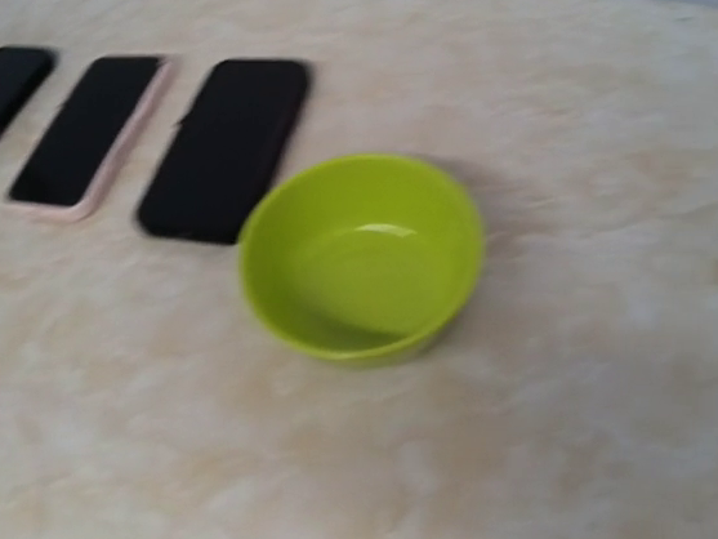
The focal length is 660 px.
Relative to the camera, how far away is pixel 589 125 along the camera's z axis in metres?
0.389

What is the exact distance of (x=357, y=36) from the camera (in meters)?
0.463

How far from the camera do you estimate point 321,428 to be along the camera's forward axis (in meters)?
0.309

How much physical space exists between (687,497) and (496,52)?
1.002 feet

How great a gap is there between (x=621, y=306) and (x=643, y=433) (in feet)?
0.222

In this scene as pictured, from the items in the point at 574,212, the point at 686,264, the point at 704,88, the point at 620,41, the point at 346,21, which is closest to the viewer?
the point at 686,264

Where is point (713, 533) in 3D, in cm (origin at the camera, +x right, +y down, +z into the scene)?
(15.6, 11.5, 25.7)

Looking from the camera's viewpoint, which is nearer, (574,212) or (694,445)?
(694,445)

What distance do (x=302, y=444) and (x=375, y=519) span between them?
50 millimetres

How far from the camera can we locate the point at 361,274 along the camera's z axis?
1.110 ft

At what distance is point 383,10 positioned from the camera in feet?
1.561

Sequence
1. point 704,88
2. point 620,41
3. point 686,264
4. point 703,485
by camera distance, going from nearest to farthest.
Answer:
point 703,485 → point 686,264 → point 704,88 → point 620,41

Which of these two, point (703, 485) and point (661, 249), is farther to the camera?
point (661, 249)

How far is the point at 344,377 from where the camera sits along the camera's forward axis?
0.322 meters

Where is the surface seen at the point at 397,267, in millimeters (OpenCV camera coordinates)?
(20, -1, 336)

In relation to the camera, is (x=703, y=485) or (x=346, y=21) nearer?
(x=703, y=485)

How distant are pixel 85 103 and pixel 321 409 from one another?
0.294m

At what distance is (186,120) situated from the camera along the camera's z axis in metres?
0.423

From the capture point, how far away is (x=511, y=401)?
0.998 feet

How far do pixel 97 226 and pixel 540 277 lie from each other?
0.884 ft

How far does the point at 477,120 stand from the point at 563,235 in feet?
0.323

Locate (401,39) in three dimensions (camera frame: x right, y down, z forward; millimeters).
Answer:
(31, -164, 456)

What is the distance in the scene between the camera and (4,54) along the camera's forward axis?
1.670 feet
